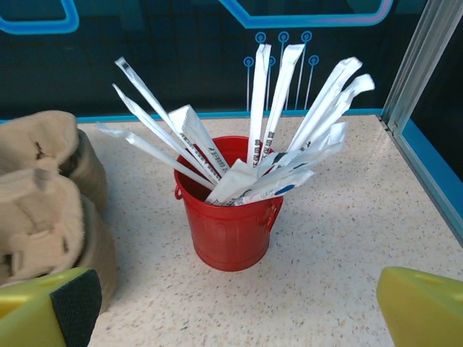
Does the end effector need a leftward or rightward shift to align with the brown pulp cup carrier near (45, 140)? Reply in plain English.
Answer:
Relative to the end effector, the brown pulp cup carrier near (45, 140) falls on the left.
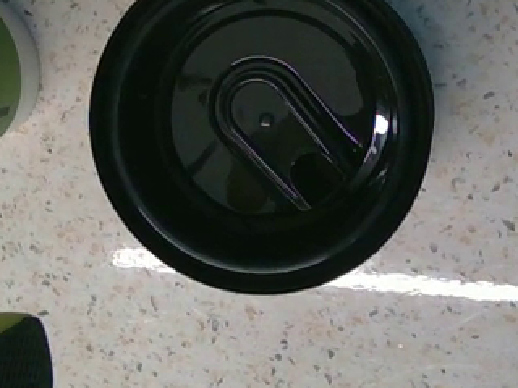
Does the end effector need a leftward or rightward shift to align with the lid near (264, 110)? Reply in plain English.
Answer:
Relative to the end effector, the lid near (264, 110) falls on the left.
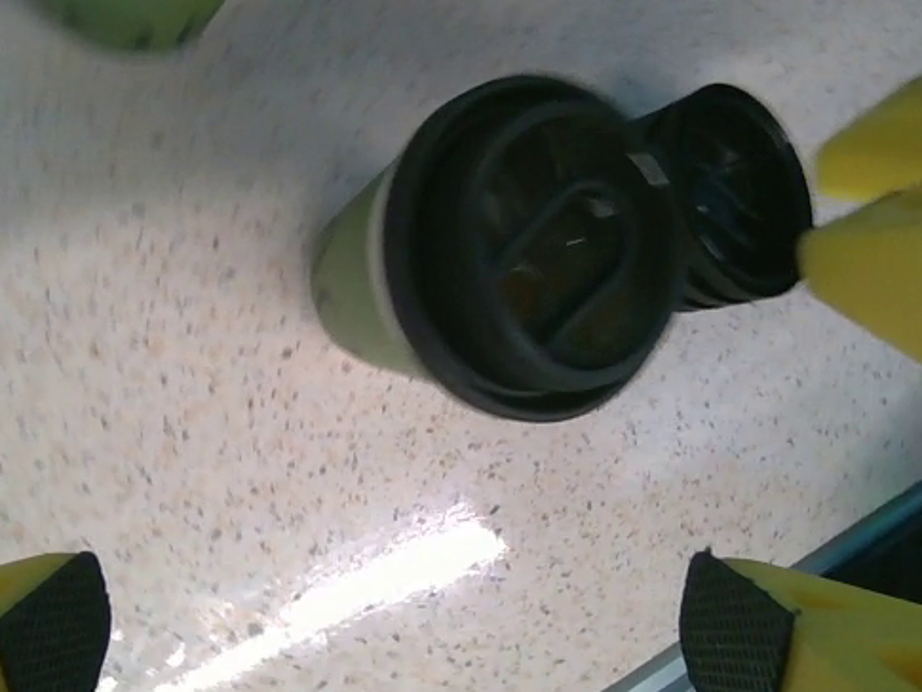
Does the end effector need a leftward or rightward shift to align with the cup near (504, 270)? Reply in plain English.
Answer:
Relative to the end effector, the cup near (504, 270) falls on the right.
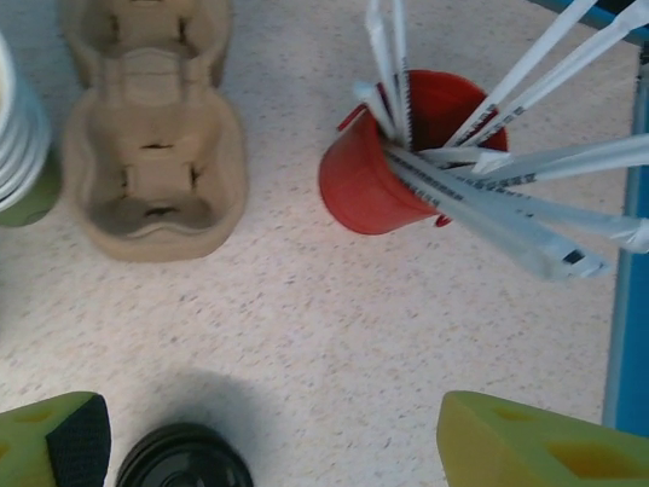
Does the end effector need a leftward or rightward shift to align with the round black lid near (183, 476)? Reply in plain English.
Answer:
Relative to the end effector, the round black lid near (183, 476) falls on the left.
